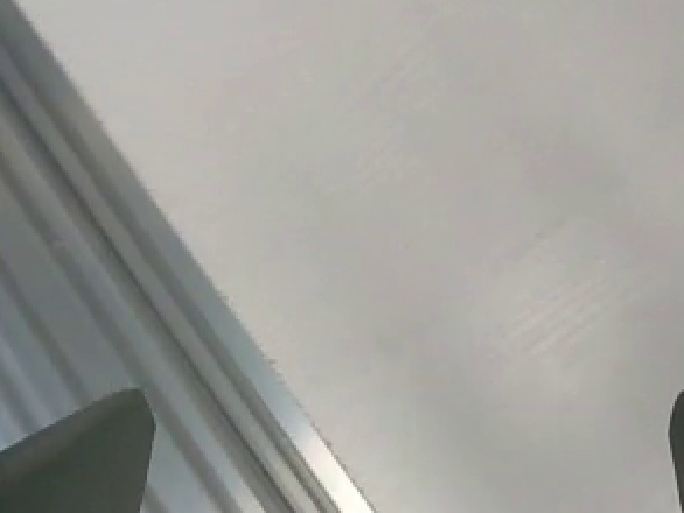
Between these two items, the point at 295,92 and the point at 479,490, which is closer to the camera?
the point at 479,490

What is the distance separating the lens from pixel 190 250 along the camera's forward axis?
42.9cm

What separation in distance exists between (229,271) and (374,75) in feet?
0.361

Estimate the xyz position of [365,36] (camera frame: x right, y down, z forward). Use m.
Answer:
(0.011, -0.099, 0.416)

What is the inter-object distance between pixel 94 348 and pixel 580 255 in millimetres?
229

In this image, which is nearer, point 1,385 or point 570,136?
point 570,136

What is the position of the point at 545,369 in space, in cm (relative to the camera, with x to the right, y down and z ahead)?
(8.5, 4.7, 37.3)

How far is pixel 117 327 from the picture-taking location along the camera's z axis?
435mm

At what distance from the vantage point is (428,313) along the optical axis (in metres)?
0.391

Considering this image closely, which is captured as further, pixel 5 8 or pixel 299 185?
pixel 5 8

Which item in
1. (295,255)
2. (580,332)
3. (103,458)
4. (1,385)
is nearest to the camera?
(103,458)

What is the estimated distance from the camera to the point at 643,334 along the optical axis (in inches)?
14.30

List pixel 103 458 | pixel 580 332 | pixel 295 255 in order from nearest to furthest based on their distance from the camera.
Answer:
pixel 103 458
pixel 580 332
pixel 295 255

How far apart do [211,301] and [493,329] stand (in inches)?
5.15

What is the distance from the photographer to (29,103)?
18.34 inches

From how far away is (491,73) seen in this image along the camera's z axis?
39.6 centimetres

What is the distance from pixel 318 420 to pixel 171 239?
11.1 centimetres

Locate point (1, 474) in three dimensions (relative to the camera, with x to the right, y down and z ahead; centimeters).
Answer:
(-3.9, 2.5, 10.6)

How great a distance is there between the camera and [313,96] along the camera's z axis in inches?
16.53

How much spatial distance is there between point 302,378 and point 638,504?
15.3cm

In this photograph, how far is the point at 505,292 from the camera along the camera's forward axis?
382mm

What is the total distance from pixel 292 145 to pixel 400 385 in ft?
0.392

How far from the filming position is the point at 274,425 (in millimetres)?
406
